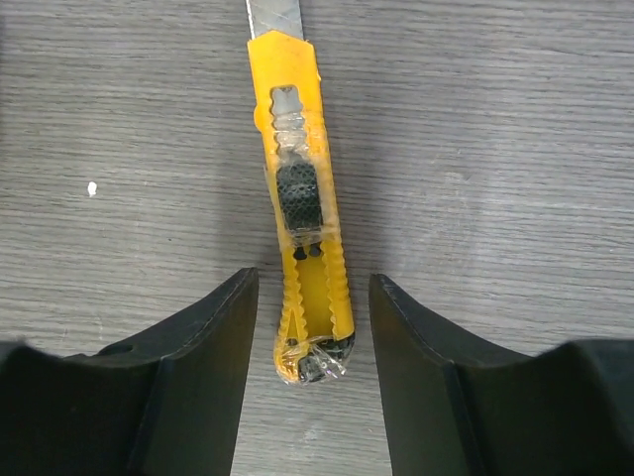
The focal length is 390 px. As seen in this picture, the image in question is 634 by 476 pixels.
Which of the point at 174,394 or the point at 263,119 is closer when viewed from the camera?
the point at 174,394

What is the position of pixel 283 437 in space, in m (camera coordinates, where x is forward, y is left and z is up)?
(0.169, 0.015, -0.087)

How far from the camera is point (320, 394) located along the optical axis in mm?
163

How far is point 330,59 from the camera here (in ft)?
0.447

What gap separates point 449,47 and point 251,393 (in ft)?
0.508

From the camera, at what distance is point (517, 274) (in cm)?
14.8

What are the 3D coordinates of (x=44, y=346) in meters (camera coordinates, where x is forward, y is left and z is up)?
(0.165, 0.118, -0.047)

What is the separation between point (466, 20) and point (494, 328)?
114 millimetres

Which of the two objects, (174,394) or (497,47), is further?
(497,47)

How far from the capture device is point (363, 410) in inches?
6.45

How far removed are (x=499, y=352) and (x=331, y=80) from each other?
0.344ft

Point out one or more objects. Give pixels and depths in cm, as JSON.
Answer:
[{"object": "yellow utility knife", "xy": [300, 198], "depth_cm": 13.1}]

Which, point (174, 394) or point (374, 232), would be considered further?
point (374, 232)

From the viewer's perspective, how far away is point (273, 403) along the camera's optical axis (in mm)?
165

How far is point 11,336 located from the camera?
0.165m

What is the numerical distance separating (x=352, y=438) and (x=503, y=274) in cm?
9.4

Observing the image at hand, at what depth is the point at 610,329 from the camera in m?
0.151

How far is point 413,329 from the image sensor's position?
8.9 cm
